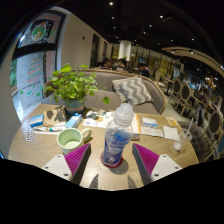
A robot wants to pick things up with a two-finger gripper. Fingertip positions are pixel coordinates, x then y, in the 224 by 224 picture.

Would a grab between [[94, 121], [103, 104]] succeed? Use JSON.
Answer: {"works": false, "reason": "misses"}

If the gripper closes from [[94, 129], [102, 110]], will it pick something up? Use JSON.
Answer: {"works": false, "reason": "misses"}

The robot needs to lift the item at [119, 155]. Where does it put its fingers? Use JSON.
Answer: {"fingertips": [[107, 111], [141, 122]]}

